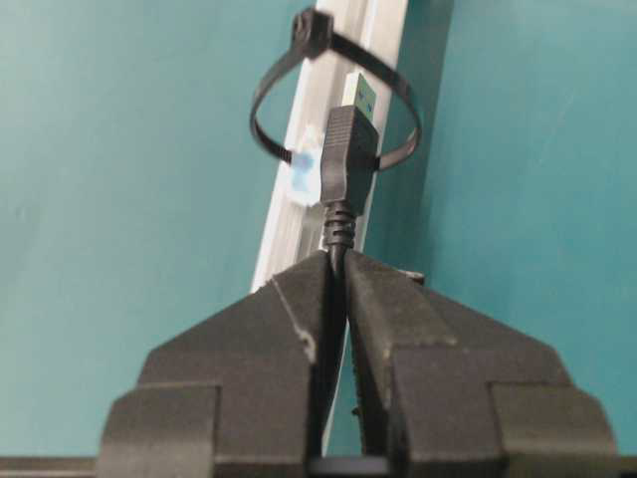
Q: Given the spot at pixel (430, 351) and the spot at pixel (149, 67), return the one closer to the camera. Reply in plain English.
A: Out of the spot at pixel (430, 351) and the spot at pixel (149, 67), closest to the camera is the spot at pixel (430, 351).
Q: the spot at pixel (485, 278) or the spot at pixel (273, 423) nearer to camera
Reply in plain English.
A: Between the spot at pixel (485, 278) and the spot at pixel (273, 423), the one that comes first in depth is the spot at pixel (273, 423).
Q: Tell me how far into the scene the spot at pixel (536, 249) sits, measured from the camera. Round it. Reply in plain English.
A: The estimated depth of the spot at pixel (536, 249) from the camera is 23 cm.
